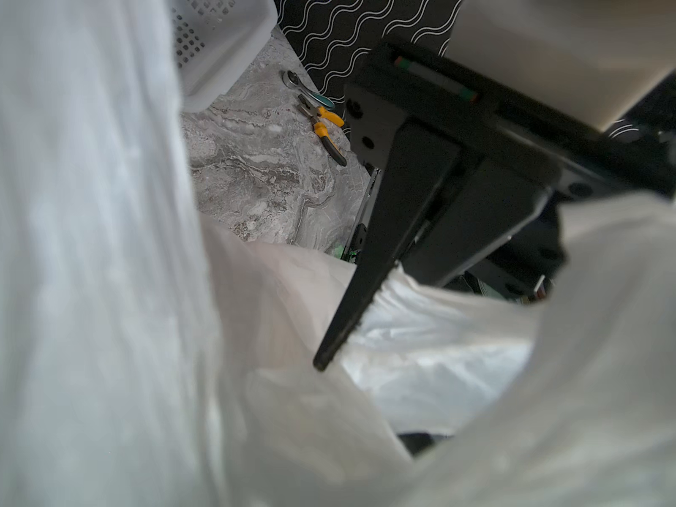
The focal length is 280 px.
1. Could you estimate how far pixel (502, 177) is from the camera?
0.087m.
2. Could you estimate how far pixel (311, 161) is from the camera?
0.522m.
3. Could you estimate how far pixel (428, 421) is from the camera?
0.112m.
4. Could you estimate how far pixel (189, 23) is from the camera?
0.363m.
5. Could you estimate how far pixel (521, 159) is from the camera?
0.086m.
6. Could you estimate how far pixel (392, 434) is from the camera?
0.080m.
